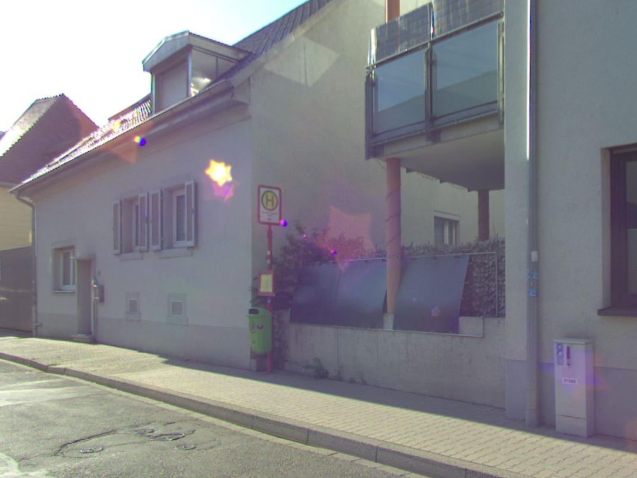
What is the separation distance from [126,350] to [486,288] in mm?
9123

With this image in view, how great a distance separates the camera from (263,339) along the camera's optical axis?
31.1ft

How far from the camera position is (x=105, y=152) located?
15.0m

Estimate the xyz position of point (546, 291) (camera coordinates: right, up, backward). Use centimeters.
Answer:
(233, -52, -576)

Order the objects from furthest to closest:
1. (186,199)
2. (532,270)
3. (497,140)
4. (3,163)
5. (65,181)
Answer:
(3,163)
(65,181)
(186,199)
(497,140)
(532,270)

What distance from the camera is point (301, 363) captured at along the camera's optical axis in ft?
31.3

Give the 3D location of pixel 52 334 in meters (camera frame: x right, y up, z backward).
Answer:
(-7.85, -2.81, -18.35)

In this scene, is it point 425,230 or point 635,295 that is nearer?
point 635,295

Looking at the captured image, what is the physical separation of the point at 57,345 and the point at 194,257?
5.69 m

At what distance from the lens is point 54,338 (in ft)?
56.8

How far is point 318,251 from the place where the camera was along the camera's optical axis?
31.9 ft

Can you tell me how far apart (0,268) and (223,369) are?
17.6 metres

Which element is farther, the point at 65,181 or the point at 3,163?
the point at 3,163

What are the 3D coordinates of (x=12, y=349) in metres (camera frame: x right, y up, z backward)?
(-7.16, -2.55, -14.59)

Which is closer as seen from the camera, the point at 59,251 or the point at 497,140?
the point at 497,140

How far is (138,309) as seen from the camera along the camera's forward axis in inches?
539

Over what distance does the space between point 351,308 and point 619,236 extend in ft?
13.7

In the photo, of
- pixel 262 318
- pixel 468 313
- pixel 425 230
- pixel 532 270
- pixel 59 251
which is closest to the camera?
pixel 532 270

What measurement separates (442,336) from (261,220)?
14.6ft

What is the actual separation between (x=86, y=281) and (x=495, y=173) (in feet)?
39.3

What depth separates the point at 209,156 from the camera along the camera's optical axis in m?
11.4

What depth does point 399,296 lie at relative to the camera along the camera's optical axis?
7.79 metres

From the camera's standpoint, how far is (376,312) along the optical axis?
8203mm
